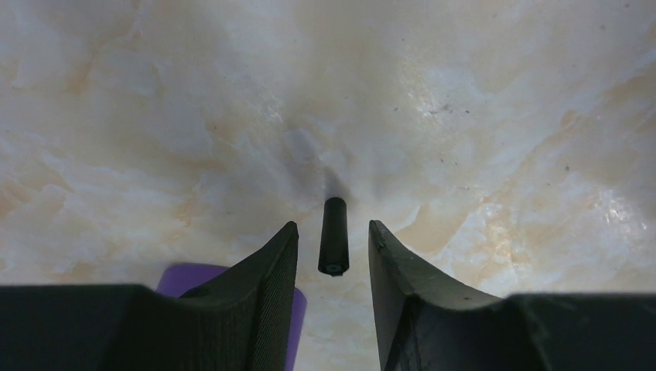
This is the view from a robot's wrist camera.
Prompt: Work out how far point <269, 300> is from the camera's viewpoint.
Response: about 0.086 metres

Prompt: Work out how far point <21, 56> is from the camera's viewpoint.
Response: about 0.128 metres

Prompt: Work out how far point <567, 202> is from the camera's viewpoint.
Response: about 0.160 metres

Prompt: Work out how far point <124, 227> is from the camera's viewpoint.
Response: about 0.178 metres

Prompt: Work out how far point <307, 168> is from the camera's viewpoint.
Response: about 0.153 metres

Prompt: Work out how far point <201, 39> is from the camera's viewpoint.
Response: about 0.123 metres

